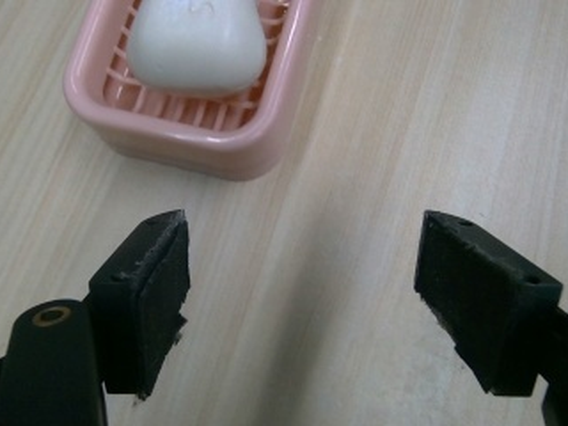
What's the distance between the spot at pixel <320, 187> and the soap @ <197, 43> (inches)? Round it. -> The 3D distance between the spot at pixel <320, 187> and the soap @ <197, 43> comes to 3 in.
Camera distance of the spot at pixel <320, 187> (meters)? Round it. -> The distance from the camera to the spot at pixel <320, 187> is 0.16 m.
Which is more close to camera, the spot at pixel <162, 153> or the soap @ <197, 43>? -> Comparing the spot at pixel <162, 153> with the soap @ <197, 43>, the nearer to the camera is the soap @ <197, 43>.
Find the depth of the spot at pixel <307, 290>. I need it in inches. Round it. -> From the viewpoint of this photo, the spot at pixel <307, 290> is 6 in away.
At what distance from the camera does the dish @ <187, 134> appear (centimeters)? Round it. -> The dish @ <187, 134> is at a depth of 14 cm.
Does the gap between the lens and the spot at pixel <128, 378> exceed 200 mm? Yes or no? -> No.
